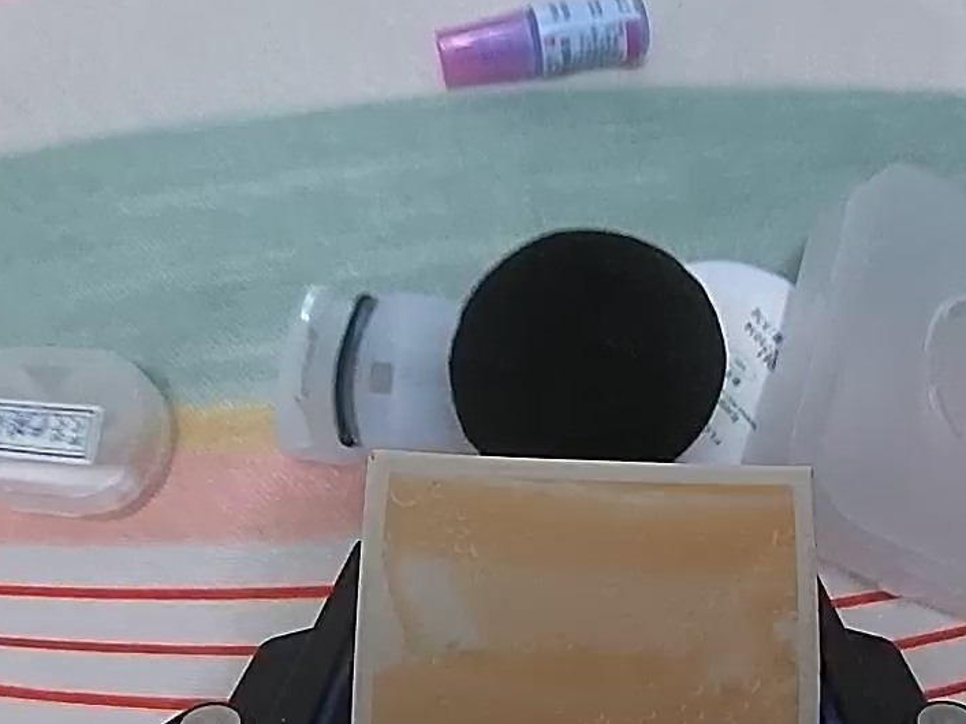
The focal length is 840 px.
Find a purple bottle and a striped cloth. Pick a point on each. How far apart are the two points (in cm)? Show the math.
Purple bottle: at (547, 41), depth ~ 21.2 cm
Striped cloth: at (168, 196), depth ~ 20.4 cm
Difference across the image ~ 10.9 cm
Depth difference = 21.2 - 20.4 = 0.8 cm
Total distance = sqrt(difference across the image**2 + depth difference**2) = sqrt(10.9**2 + 0.8**2) = 10.9 cm
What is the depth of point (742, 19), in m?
0.24
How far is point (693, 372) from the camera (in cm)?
16.2
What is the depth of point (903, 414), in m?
0.15
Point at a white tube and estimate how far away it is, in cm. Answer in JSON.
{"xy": [360, 373], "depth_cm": 16.9}
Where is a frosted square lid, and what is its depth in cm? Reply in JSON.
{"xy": [961, 387], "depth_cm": 15.3}
